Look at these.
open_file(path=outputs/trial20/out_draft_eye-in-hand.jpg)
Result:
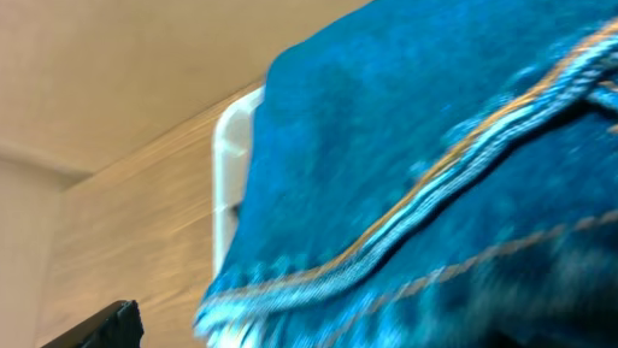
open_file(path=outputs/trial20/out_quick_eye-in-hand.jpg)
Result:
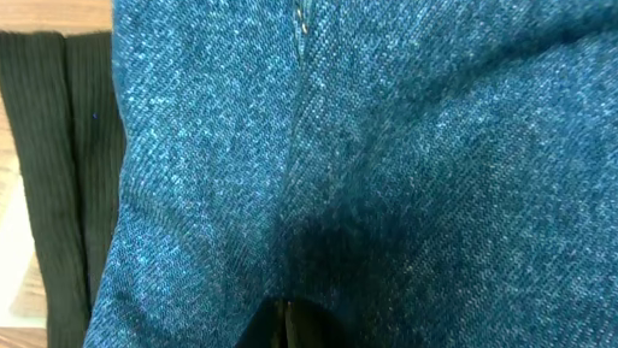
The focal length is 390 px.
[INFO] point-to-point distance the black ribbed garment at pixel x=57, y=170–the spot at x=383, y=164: 13.6 cm.
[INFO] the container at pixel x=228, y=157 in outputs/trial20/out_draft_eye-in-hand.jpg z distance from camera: 30.5 cm.
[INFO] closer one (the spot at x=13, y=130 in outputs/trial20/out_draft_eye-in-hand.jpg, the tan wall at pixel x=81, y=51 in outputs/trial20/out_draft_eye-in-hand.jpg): The tan wall at pixel x=81, y=51 in outputs/trial20/out_draft_eye-in-hand.jpg.
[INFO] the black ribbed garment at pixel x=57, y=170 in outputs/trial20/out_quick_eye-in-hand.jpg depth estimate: 16.0 cm.
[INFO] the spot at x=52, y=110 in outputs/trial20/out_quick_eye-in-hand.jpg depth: 16.6 cm.
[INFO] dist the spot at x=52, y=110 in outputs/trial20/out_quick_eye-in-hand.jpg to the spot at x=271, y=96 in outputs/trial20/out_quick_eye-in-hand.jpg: 10.6 cm.
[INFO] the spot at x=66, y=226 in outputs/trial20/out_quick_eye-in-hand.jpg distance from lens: 15.6 cm.
